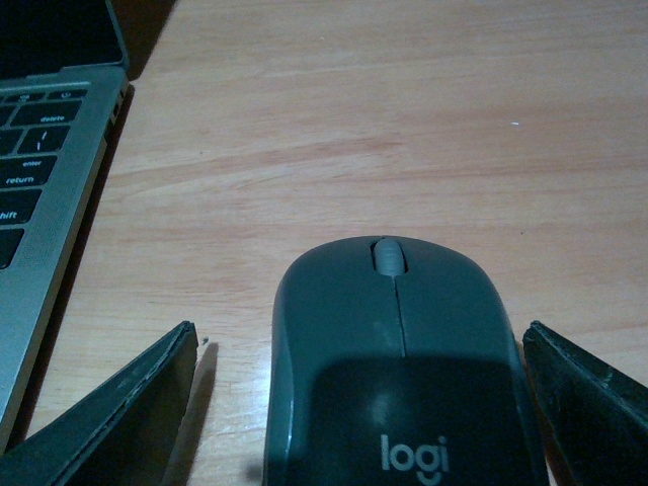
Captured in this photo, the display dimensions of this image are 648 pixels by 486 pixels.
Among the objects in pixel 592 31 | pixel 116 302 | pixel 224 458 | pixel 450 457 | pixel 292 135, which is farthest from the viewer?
pixel 592 31

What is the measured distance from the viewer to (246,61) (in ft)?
0.714

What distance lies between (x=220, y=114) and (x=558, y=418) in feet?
0.572

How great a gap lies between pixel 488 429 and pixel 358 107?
152 mm

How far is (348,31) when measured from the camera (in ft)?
0.764

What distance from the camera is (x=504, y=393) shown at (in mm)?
83

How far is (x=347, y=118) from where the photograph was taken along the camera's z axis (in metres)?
0.185

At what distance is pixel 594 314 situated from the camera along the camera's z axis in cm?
12.3

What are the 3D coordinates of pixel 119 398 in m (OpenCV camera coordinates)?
(-0.037, 0.027, 0.072)

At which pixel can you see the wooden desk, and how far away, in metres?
(334, 122), 0.184 metres

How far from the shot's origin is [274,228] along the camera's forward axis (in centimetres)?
14.7

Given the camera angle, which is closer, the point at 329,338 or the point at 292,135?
the point at 329,338

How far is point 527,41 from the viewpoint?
22.2cm

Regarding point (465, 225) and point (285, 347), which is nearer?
point (285, 347)

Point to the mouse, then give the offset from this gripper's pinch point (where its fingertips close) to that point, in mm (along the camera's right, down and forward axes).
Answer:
(401, 363), offset (8, 2, -17)

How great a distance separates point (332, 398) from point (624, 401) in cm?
5.3

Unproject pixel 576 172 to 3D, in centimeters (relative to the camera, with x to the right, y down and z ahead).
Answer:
(10.1, -3.0, 16.0)

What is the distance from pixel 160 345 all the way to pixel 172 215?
7.5 cm

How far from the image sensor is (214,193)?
0.158 metres
